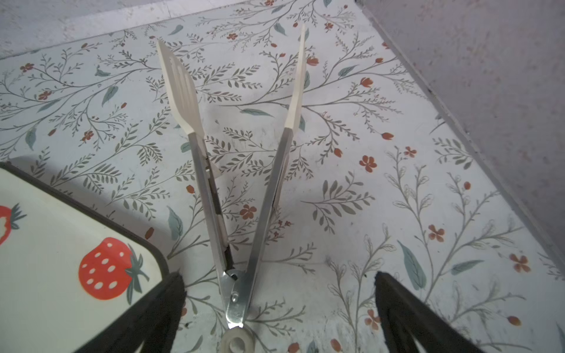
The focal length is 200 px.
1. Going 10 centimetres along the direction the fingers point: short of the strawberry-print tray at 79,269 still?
nope
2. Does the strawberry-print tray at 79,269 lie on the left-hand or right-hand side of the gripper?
Pretty sure it's left.
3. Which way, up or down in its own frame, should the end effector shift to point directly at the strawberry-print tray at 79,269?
The gripper should go down.
